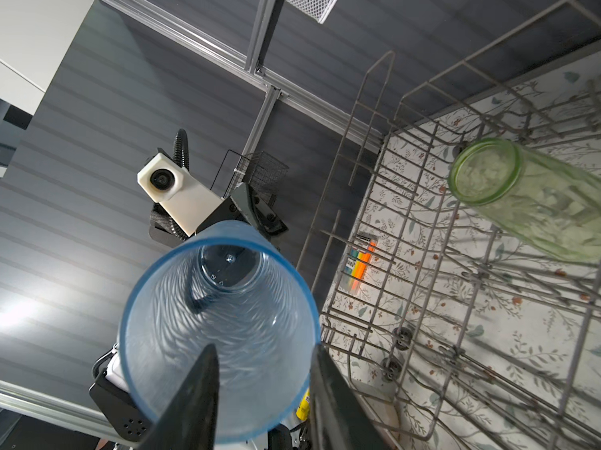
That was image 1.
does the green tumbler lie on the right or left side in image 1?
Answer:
right
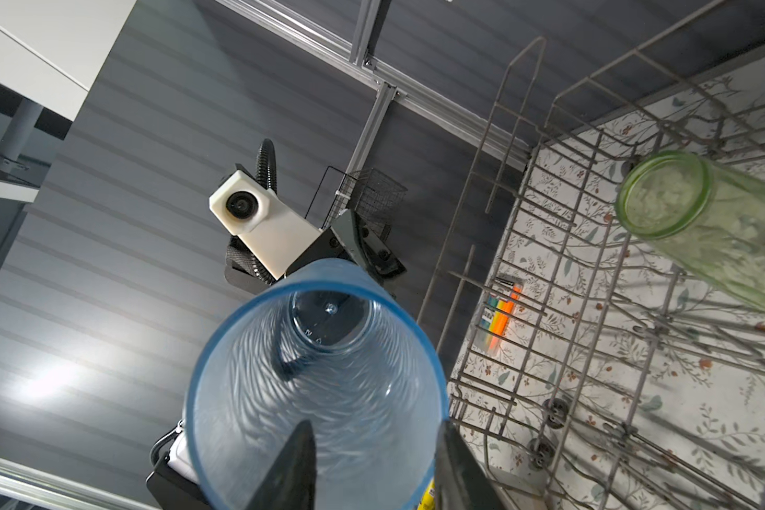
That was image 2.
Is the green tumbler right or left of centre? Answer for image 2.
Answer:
right
